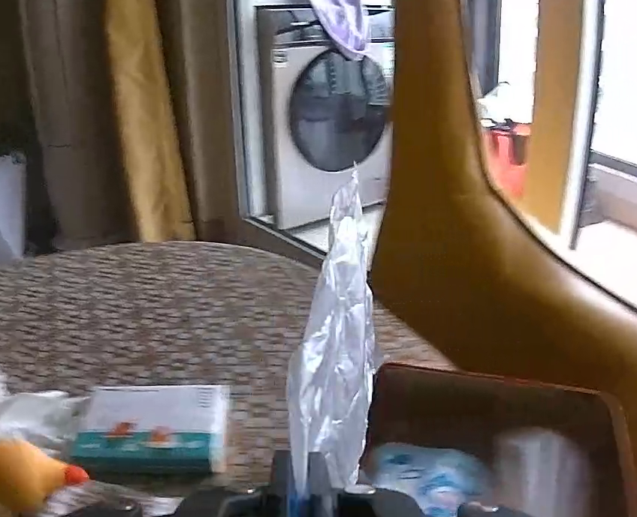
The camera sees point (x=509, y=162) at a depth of 2.3 metres.
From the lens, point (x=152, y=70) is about 1.6 metres away.
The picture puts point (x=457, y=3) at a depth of 0.7 metres.
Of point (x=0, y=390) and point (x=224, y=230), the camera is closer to point (x=0, y=390).
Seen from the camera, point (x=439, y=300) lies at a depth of 0.8 metres.
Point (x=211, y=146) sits 1.7 metres from the camera.
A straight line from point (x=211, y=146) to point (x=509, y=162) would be 1.3 metres long.
